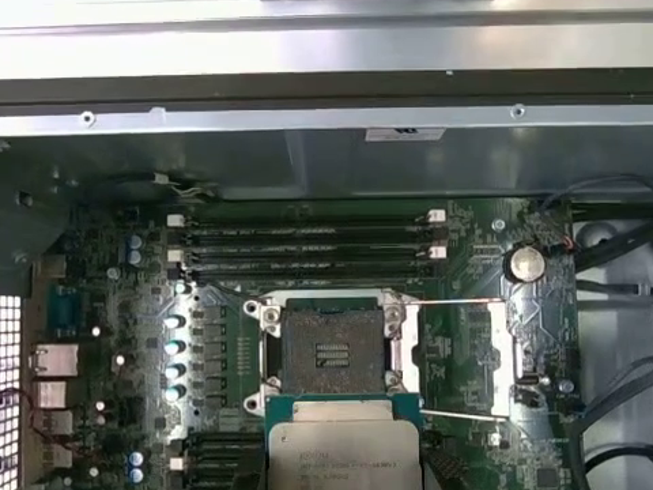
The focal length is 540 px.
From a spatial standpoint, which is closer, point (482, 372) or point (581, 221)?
point (482, 372)

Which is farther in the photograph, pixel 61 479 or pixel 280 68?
pixel 280 68

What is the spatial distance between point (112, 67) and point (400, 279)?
0.23 meters

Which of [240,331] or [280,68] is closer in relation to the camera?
[240,331]

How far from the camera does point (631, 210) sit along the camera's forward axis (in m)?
0.34

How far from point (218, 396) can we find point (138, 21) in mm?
245

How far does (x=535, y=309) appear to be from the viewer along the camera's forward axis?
316 mm

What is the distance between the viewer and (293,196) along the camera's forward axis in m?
0.32

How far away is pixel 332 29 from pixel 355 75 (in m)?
0.20

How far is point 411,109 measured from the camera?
0.17m

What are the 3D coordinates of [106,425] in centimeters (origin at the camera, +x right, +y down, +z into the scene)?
(-12.7, 10.4, 30.3)

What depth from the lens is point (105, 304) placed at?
31.4 centimetres

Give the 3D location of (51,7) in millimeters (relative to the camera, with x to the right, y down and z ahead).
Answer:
(-180, -155, 352)

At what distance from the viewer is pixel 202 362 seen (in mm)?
309

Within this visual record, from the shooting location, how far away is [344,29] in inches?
13.96

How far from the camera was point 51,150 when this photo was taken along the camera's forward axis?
222mm

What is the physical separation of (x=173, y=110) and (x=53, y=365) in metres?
0.18

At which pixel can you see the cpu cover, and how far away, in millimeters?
(465, 360), 312 millimeters
